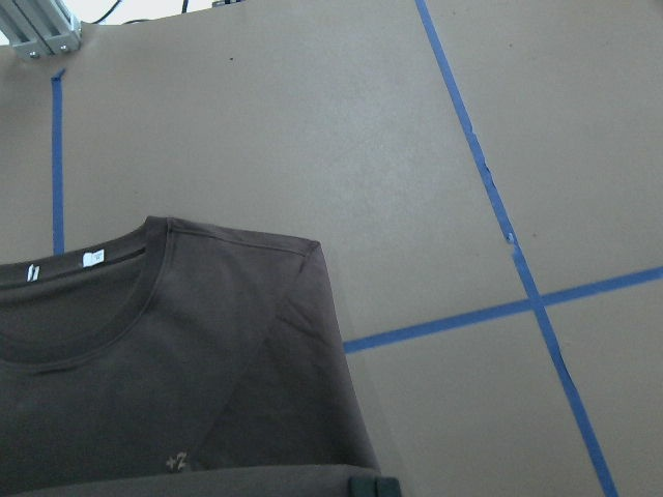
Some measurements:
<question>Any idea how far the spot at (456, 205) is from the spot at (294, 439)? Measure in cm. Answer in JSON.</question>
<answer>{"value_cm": 24.3}</answer>
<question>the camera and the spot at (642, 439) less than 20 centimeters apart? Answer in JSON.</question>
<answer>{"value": false}</answer>
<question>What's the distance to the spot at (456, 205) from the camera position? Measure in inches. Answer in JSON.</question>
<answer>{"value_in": 17.2}</answer>
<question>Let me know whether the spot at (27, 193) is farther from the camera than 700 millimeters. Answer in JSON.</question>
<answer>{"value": false}</answer>
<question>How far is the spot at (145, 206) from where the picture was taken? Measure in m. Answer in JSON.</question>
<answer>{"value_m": 0.447}</answer>
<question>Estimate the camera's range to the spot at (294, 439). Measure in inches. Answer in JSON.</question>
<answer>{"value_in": 14.4}</answer>
